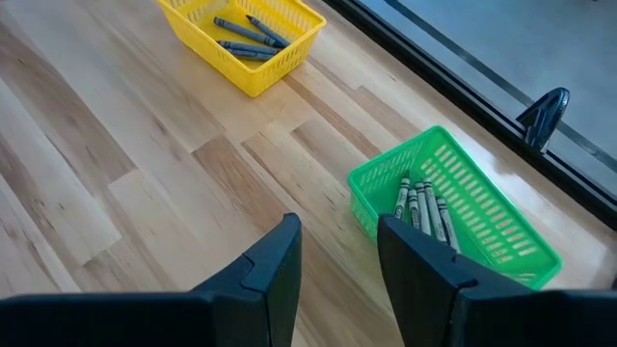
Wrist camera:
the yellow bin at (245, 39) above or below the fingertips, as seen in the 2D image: above
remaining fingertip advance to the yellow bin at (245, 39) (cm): 32
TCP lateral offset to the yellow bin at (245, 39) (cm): 10 left
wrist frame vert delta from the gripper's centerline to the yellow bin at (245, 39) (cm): 8 up
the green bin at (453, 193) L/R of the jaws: right
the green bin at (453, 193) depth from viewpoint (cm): 30
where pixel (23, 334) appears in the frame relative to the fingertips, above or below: below
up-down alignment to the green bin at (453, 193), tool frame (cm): 7 down
